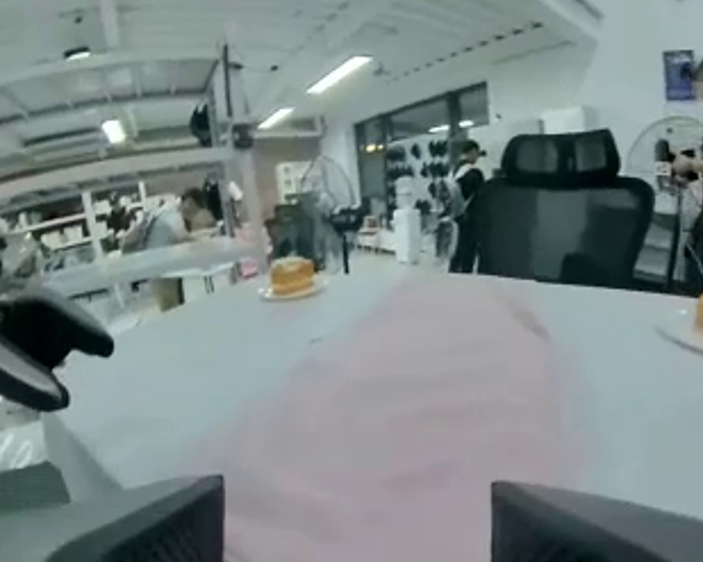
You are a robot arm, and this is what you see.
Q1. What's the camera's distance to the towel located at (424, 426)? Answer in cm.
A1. 29.3 cm

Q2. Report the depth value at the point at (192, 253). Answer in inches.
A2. 60.7 in

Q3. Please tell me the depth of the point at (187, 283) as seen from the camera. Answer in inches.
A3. 114.2 in

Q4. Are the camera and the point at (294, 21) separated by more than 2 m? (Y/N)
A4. Y

